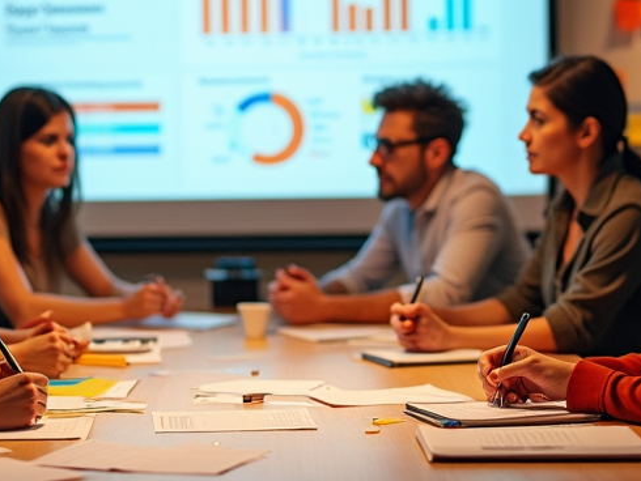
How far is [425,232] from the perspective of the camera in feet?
11.6

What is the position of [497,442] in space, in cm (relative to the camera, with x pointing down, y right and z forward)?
(26, 23, 170)

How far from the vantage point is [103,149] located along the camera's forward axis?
168 inches

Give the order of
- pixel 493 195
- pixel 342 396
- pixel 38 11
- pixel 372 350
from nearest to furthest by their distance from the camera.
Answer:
pixel 342 396, pixel 372 350, pixel 493 195, pixel 38 11

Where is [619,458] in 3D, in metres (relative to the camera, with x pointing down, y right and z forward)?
(0.27, 0.38, 1.67)

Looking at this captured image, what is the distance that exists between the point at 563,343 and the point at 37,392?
1.17 metres

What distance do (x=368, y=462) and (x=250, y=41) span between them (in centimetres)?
279

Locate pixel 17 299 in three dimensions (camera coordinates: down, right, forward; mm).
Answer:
(147, -741, 3109)

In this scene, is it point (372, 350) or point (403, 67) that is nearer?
point (372, 350)

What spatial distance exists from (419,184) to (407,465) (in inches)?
78.2

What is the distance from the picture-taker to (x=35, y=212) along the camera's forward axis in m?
3.47

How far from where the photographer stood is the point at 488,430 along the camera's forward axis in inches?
70.3

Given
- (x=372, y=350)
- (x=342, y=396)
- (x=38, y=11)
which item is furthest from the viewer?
(x=38, y=11)

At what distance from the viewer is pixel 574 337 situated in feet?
8.50

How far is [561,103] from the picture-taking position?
9.43 feet

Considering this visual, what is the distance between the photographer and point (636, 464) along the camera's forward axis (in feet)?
5.39

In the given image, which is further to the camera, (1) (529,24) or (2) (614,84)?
(1) (529,24)

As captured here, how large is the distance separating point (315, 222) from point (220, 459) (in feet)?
8.85

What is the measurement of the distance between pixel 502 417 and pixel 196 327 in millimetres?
1438

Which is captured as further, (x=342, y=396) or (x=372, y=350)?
(x=372, y=350)

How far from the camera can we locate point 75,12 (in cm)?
423

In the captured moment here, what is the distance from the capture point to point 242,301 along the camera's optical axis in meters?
3.68

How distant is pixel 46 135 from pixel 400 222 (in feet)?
3.50
